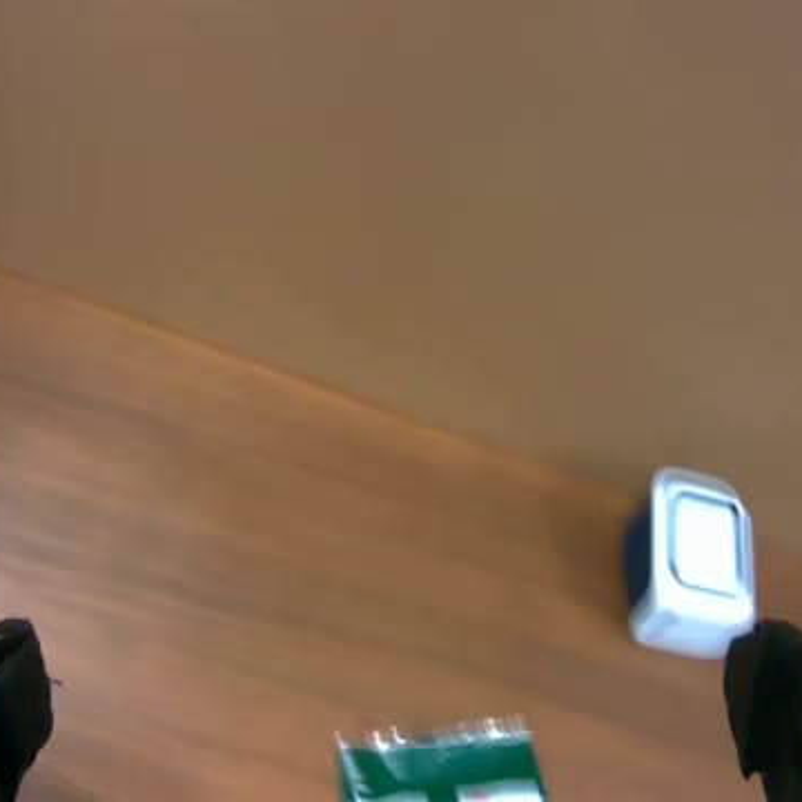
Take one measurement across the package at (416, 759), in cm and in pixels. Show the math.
Physical size: about 13.9 cm
Opposite edges: (339, 759), (533, 759)
Size in pixels = 533 - 339 = 194 px
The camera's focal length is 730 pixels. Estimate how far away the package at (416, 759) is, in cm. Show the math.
Depth = focal length * physical size / size in pixels = 730 * 13.9 / 194 = 52.3 cm
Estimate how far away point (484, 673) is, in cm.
54.5
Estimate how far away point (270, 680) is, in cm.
49.7
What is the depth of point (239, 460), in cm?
61.2
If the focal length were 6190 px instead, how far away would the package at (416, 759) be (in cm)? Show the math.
Depth = focal length * physical size / size in pixels = 6190 * 13.9 / 194 = 443.5 cm
